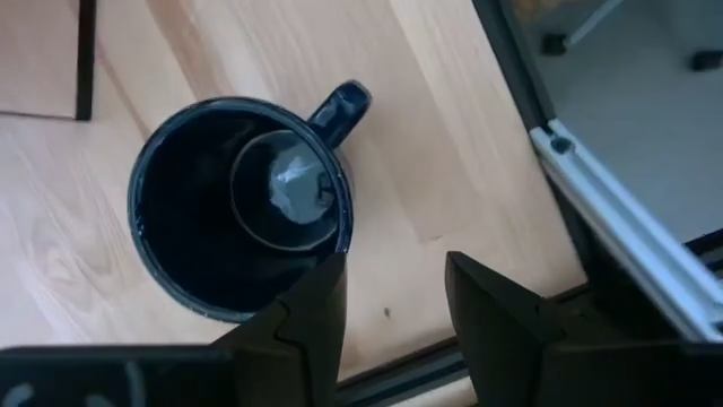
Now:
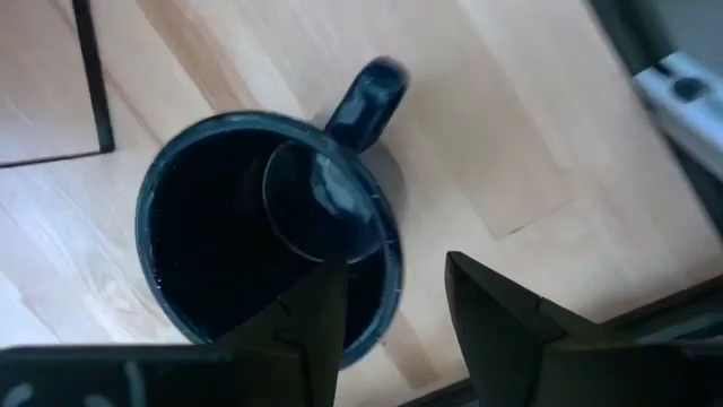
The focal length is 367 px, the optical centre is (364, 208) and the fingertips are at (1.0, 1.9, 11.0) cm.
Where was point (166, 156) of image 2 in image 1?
[174, 123]
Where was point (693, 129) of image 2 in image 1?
[564, 175]
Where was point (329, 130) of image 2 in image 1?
[308, 125]
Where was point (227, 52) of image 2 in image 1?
[219, 55]
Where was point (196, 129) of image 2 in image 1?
[201, 105]
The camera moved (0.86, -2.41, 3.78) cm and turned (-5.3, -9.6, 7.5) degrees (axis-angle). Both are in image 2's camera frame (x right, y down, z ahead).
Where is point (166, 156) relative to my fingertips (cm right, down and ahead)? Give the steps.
Same point in image 1: (174, 123)
Lens distortion: small
Corrected for the turn = (174, 123) rotated by (5.3, 9.6, -7.5) degrees = (232, 114)
Shift in x = 232 − 166 = 66 px
Pixels from centre = 232 − 364 = -132 px
Depth = (focal length × move right − pixels from centre × move ahead) ÷ shift = (367 × 0.86 − (-132) × 3.78) ÷ 66 = (315.62 − (-498.96)) ÷ 66 = 814.58 ÷ 66 = 12.3 cm
Right of the camera = (x − centre x) × depth ÷ focal length = (166 − 364) × 12.3 ÷ 367 = -6.6 cm
Down from the camera = (y − centre y) × depth ÷ focal length = (156 − 208) × 12.3 ÷ 367 = -1.7 cm
From the fingertips = (right, down, depth) − fingertips = (-6.6, -1.7, 12.3) − (1.0, 1.9, 11.0) = (-7.6, -3.6, 1.3) cm
If I closed now, would that point be between the fingertips? no
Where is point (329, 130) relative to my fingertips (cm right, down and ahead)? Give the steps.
Same point in image 1: (308, 125)
Lens distortion: small
Corrected for the turn = (308, 125) rotated by (5.3, 9.6, -7.5) degrees = (357, 94)
Shift in y = 94 − 130 = -36 px
Pixels from centre = 94 − 208 = -114 px
Depth = (focal length × move down − pixels from centre × move ahead) ÷ shift = (367 × (-2.41) − (-114) × 3.78) ÷ (-36) = (-884.47 − (-430.92)) ÷ (-36) = -453.55 ÷ (-36) = 12.6 cm
Right of the camera = (x − centre x) × depth ÷ focal length = (329 − 364) × 12.6 ÷ 367 = -1.2 cm
Down from the camera = (y − centre y) × depth ÷ focal length = (130 − 208) × 12.6 ÷ 367 = -2.7 cm
From the fingertips = (right, down, depth) − fingertips = (-1.2, -2.7, 12.6) − (1.0, 1.9, 11.0) = (-2.2, -4.6, 1.6) cm
If I closed now, would that point be between the fingertips? no
